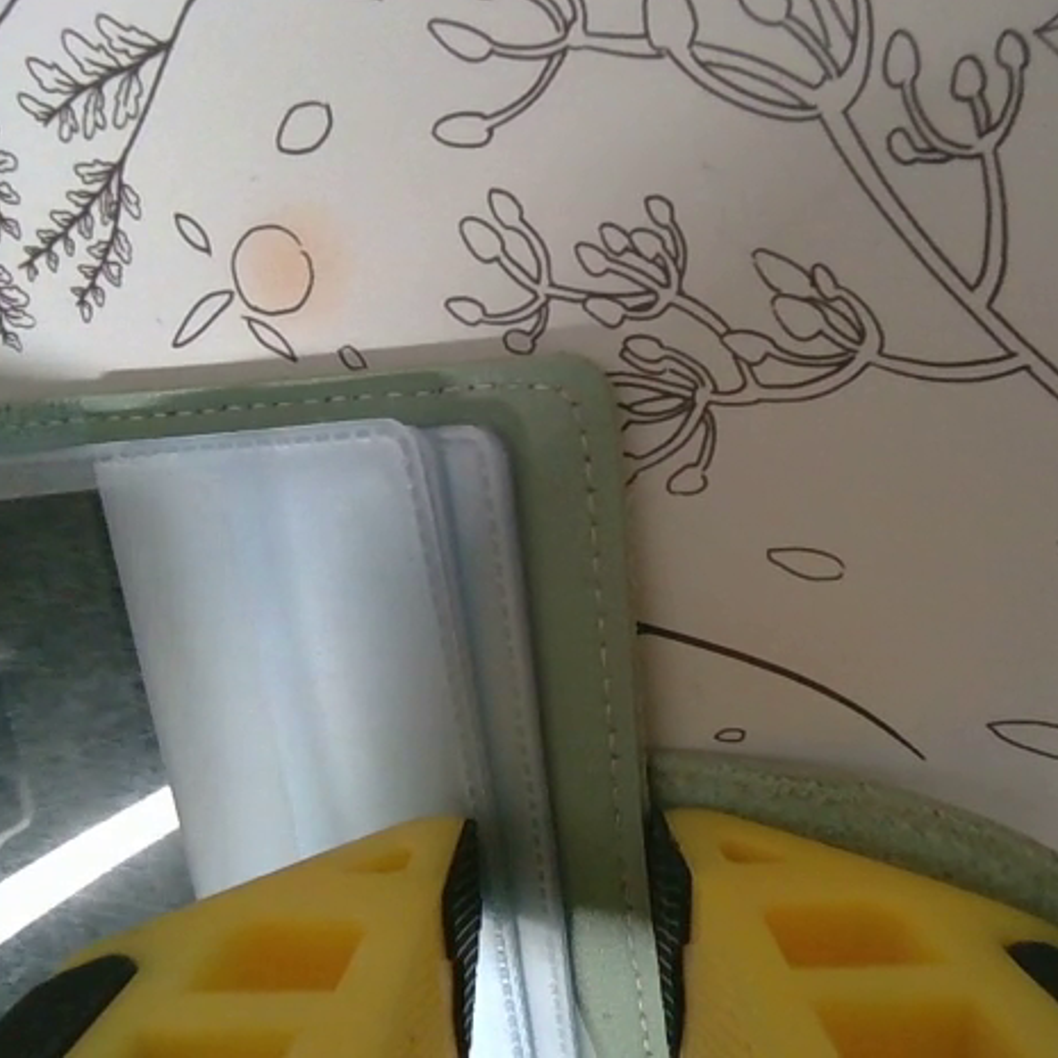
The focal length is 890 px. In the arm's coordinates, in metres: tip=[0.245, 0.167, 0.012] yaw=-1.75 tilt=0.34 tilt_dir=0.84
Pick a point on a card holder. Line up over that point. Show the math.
Card holder: at (594, 558)
Spot straight below the gripper: (566, 849)
Offset right in the picture ~ 0.003 m
Offset up in the picture ~ 0.032 m
Picture right, in the arm's axes = (cos(yaw), sin(yaw)) = (cos(-1.75), sin(-1.75)) = (-0.178, -0.984)
Picture up, in the arm's axes = (-sin(yaw), cos(yaw)) = (0.984, -0.178)
Move = offset right * picture right + offset up * picture up = 0.003 * (-0.178, -0.984) + 0.032 * (0.984, -0.178) = (0.031, -0.009) m
Target = tip + move = (0.245, 0.167) + (0.031, -0.009) = (0.276, 0.158) m
Length of the move = sqrt(0.031**2 + (-0.009)**2) = 0.032 m
Already lined up (within 0.02 m)? 0.032 >= 0.02, so no
